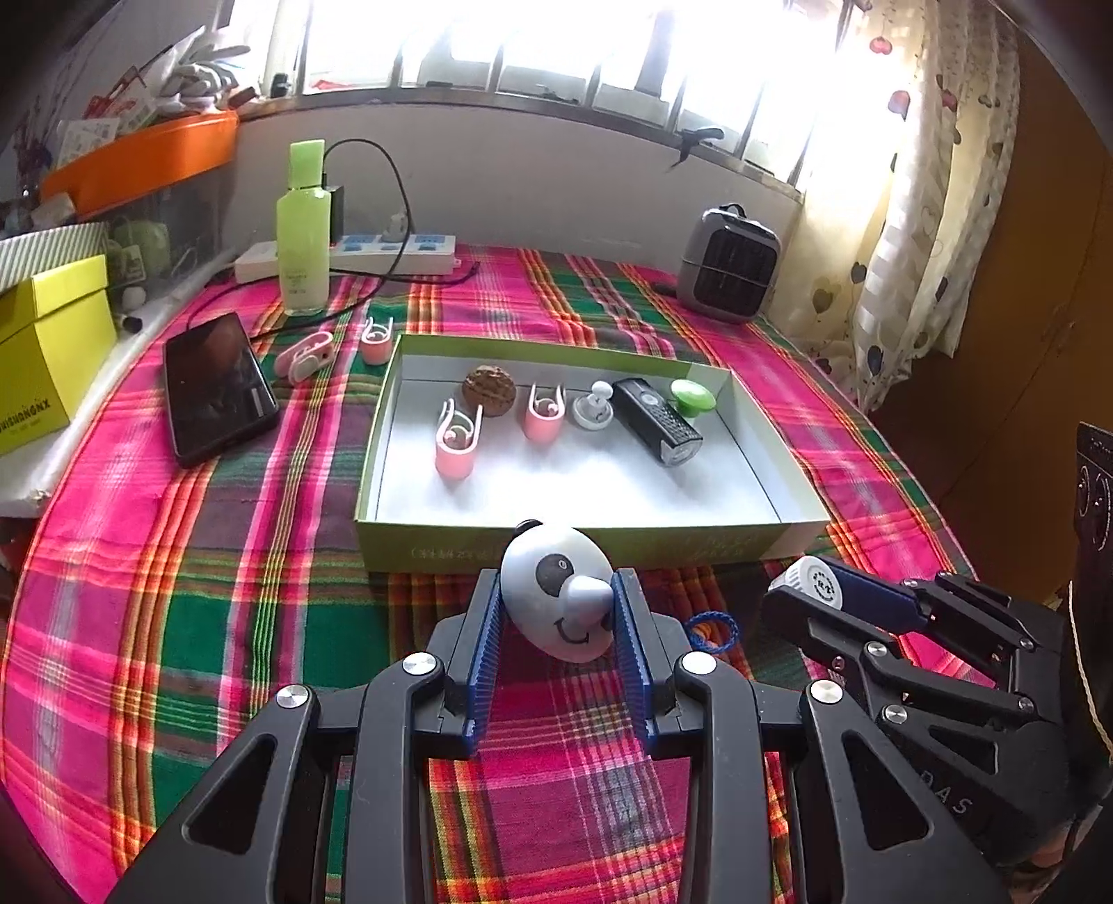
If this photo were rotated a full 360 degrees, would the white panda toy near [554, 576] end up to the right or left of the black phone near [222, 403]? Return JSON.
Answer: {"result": "right"}
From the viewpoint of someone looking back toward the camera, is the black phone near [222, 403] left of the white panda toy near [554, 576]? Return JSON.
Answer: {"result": "no"}
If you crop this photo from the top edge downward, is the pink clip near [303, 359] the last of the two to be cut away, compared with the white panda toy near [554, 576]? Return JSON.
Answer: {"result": "no"}
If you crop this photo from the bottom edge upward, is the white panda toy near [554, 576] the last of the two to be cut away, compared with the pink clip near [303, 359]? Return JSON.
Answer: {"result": "no"}
